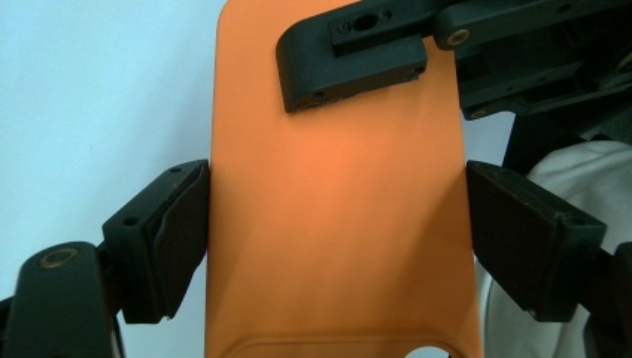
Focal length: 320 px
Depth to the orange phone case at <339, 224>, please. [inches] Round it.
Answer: ~3 inches
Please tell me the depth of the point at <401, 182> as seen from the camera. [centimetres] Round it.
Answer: ~8 centimetres
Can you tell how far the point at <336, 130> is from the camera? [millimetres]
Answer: ~86 millimetres
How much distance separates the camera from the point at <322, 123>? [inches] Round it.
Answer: ~3 inches
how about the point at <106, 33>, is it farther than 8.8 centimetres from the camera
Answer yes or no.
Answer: yes
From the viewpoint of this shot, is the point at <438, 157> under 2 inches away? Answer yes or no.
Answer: no
